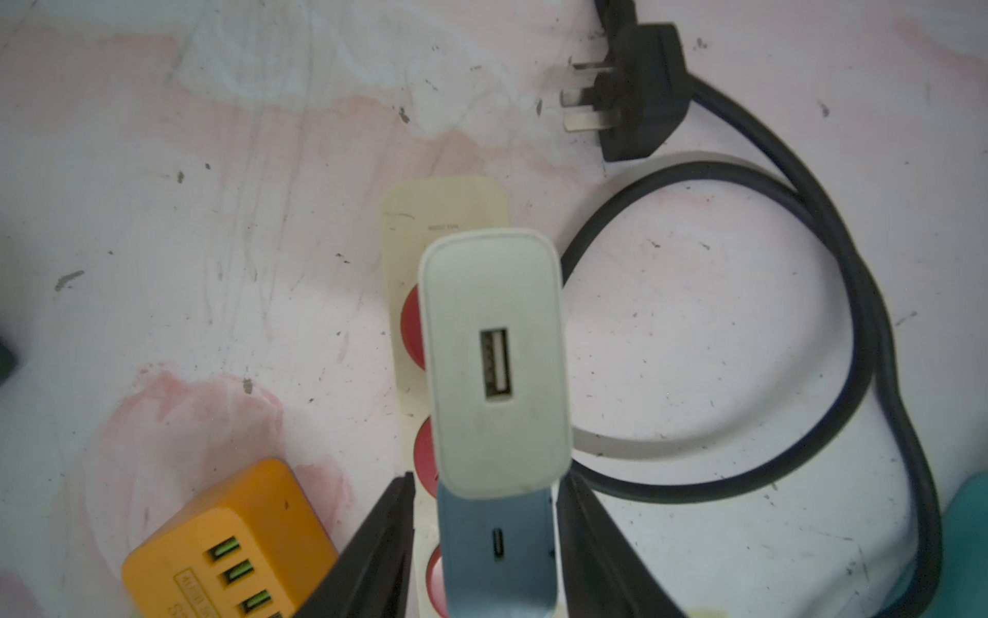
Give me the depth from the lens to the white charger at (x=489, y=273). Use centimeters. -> Somewhere near 6 centimeters.
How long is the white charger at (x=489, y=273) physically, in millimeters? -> It's 46 millimeters long.
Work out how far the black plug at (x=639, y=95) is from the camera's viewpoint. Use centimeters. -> The camera is 11 centimeters from the black plug at (x=639, y=95).
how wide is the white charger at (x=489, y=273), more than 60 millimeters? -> no
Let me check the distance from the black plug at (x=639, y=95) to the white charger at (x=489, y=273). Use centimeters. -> It's about 9 centimeters.
